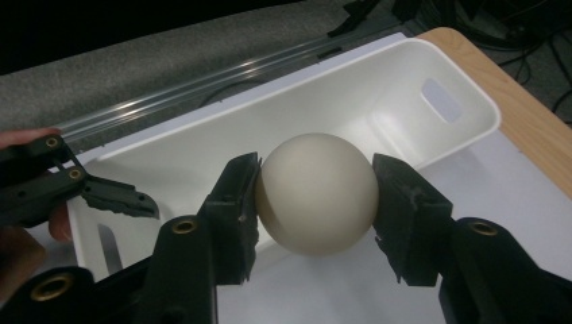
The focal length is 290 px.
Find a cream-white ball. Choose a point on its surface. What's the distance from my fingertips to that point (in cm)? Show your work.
Where the fingertips would meet: pixel (308, 178), depth ≈ 11.2 cm
Cream-white ball: pixel (317, 192), depth ≈ 8.4 cm
Forward = object depth - fingertip depth = 8.4 - 11.2 = -2.8 cm
Right of the fingertips ≈ 0.0 cm
Down from the fingertips ≈ 0.2 cm
Distance = sqrt(forward^2 + right^2 + down^2) = sqrt((-2.8)^2 + 0.0^2 + 0.2^2) = 2.8 cm
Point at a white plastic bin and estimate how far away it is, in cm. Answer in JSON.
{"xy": [405, 81], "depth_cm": 26.4}
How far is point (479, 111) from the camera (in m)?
0.21
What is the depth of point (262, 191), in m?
0.09
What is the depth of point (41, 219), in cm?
17.5
